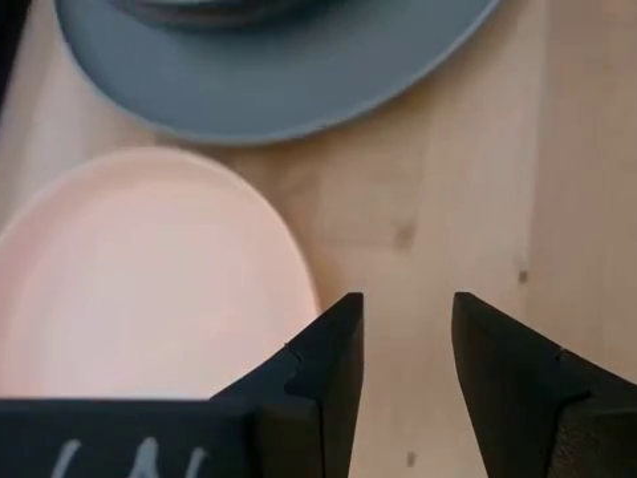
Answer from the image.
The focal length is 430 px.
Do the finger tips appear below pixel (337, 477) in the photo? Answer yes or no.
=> No.
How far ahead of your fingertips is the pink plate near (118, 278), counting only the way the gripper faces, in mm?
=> Still 99 mm.
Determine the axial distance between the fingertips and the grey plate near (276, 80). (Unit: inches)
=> 4.8 in in the pointing direction.
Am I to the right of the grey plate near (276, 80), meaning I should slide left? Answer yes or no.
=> Yes.
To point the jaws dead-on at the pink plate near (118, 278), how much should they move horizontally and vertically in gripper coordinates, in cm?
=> In the gripper frame, pointing the fingers straight at the pink plate near (118, 278) calls for a shift of 13.8 cm to the left and 3.5 cm down.
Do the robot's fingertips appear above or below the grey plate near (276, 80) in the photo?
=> The robot's fingertips appear below the grey plate near (276, 80) in the photo.
